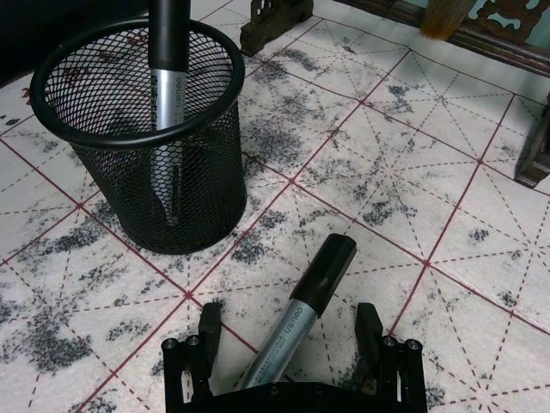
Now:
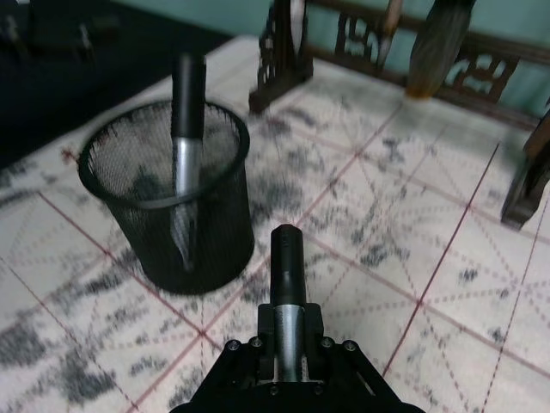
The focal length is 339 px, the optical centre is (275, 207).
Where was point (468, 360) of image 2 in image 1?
[477, 324]
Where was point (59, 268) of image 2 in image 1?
[25, 222]
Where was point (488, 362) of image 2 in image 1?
[498, 326]
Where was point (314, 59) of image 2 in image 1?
out of view
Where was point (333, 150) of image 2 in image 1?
[334, 96]
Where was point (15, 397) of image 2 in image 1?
out of view
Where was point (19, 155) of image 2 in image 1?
out of view
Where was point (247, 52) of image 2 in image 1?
out of view
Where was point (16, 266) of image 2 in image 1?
out of view
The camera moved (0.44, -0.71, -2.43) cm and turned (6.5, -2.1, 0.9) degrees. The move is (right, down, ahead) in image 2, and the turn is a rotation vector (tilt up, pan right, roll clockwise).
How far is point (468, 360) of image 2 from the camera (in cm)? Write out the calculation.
In image 1: (477, 324)
Lens distortion: small
Without the rotation = (477, 324) rotated by (-6.5, 2.1, -0.9) degrees = (507, 369)
Disparity in x = 507 - 468 = 39 px
Pixels from centre = 507 - 275 = 232 px
Depth = (focal length * move right - pixels from centre * move ahead) / disparity = (339 * 0.44 - 232 * (-2.43)) / 39 = (149.16 - (-563.76)) / 39 = 712.92 / 39 = 18.3 cm
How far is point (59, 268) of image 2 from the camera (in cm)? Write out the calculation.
In image 1: (25, 222)
Lens distortion: small
Without the rotation = (25, 222) rotated by (-6.5, 2.1, -0.9) degrees = (41, 264)
Disparity in x = 41 - 59 = -18 px
Pixels from centre = 41 - 275 = -234 px
Depth = (focal length * move right - pixels from centre * move ahead) / disparity = (339 * 0.44 - (-234) * (-2.43)) / (-18) = (149.16 - 568.62) / (-18) = -419.46 / (-18) = 23.3 cm
